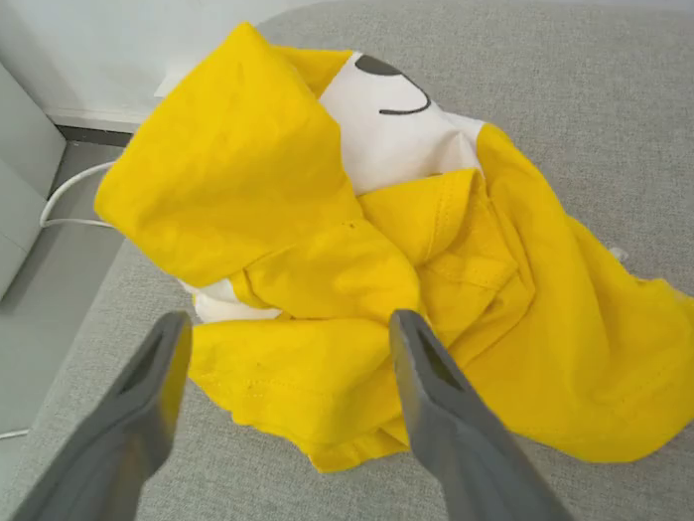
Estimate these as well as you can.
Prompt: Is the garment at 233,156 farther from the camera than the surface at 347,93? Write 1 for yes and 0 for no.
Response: 0

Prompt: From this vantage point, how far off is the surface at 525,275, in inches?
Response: The depth is 8 inches.

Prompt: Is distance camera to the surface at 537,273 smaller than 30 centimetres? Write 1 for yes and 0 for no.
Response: 1

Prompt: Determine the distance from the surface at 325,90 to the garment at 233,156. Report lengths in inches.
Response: Roughly 3 inches.

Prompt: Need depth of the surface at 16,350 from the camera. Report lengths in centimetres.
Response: Close to 71 centimetres.

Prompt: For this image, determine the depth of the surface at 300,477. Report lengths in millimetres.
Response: Roughly 200 millimetres.

